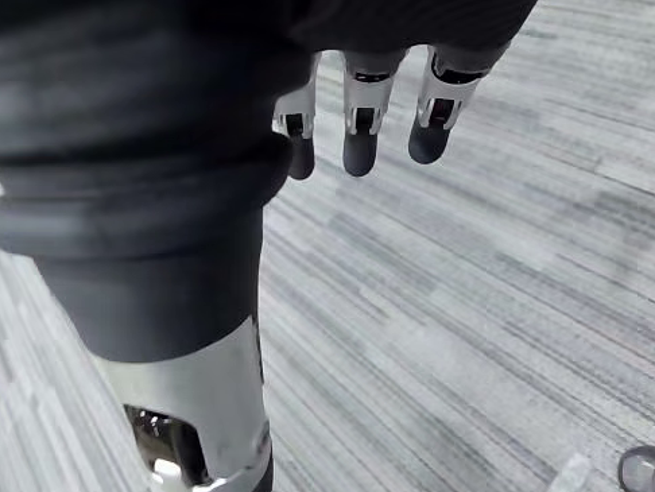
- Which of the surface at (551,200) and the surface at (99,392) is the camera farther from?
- the surface at (99,392)
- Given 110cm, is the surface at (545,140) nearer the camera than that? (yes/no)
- yes
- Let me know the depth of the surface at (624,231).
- 55.7cm
